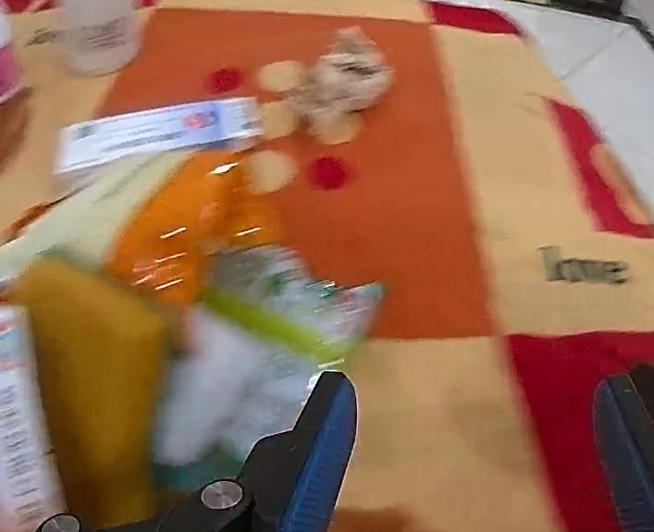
The Euclidean distance from the yellow sponge at <92, 360> to the flat blue-and-white box at <157, 129> measures 19.7 cm.
The 3D distance between the carton at <5, 425> and the orange snack bag at <185, 222> comes to 10.2 cm.
From the camera's viewpoint, the closer of the carton at <5, 425> and the spot at <195, 55> is the carton at <5, 425>.
As the crow flies, the blanket-covered table at <556, 165> to the green-and-white wrapper at <295, 304> is 24.2 cm.
distance from the spot at <482, 231> to the spot at <195, 55> is roughly 26.6 cm
The real-world distance between the spot at <288, 420> and the spot at <355, 16> is approximately 39.4 cm.
Given the flat blue-and-white box at <157, 129> and the orange snack bag at <185, 222>, the farther one from the lens is the flat blue-and-white box.
